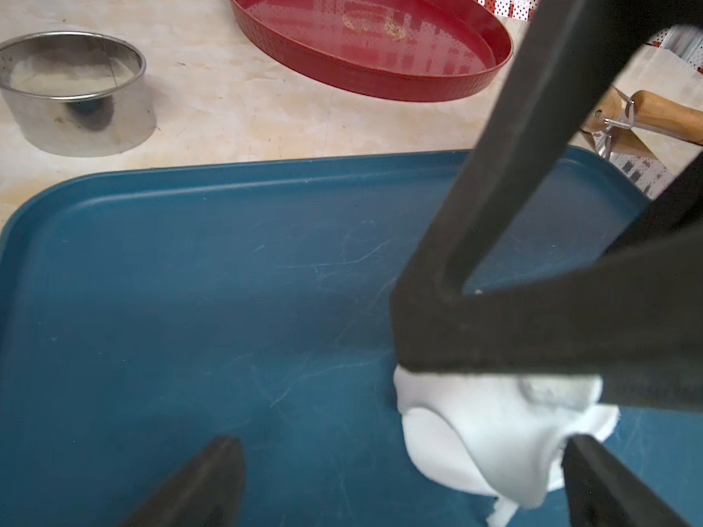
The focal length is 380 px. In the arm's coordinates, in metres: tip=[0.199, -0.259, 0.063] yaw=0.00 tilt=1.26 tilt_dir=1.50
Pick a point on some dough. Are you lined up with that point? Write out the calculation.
Dough: at (489, 435)
Spot straight below the gripper: (399, 457)
Offset right in the picture ≈ 0.023 m
Offset up in the picture ≈ 0.004 m
Picture right, in the arm's axes = (cos(yaw), sin(yaw)) = (cos(0.00), sin(0.00)) = (1.000, 0.000)
Picture up, in the arm's axes = (-sin(yaw), cos(yaw)) = (0.000, 1.000)
Move = offset right × picture right + offset up × picture up = 0.023 × (1.000, 0.000) + 0.004 × (0.000, 1.000) = (0.023, 0.004) m
Goal = tip + move = (0.199, -0.259) + (0.023, 0.004) = (0.222, -0.255) m
Length of the move = √(0.023² + 0.004²) = 0.023 m
Lined up (within 0.02 m)? 0.023 ≥ 0.02, so no
